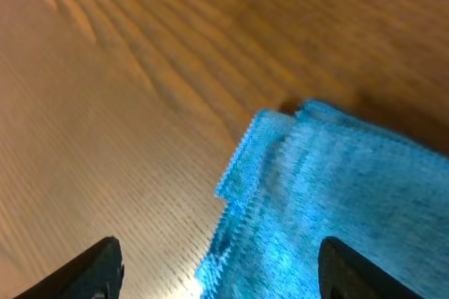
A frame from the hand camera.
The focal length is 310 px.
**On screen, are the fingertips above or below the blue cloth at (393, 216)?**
Below

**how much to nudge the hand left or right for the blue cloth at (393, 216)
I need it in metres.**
Right: 0.064m

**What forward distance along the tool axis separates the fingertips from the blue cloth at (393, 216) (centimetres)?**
1.9cm

